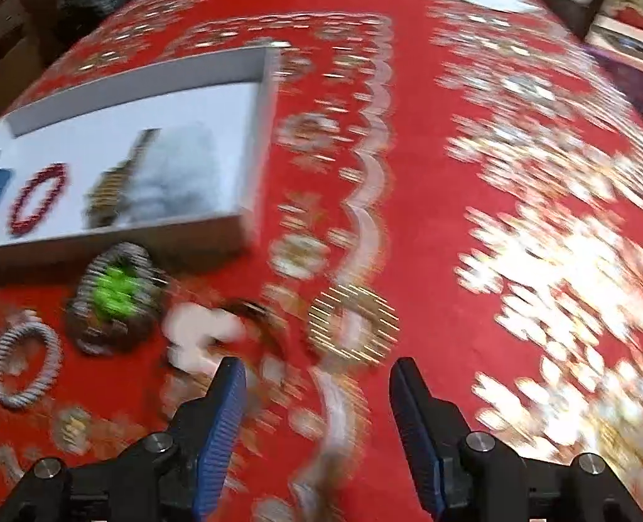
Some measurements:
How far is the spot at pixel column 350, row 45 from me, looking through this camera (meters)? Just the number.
0.373
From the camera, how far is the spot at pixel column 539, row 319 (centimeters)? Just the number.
17.9
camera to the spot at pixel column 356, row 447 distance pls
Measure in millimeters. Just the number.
152
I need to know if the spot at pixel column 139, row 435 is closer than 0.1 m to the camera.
no
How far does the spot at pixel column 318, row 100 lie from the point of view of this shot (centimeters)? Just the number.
30.6
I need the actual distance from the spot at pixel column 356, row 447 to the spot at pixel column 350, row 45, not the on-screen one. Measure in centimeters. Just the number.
38.4
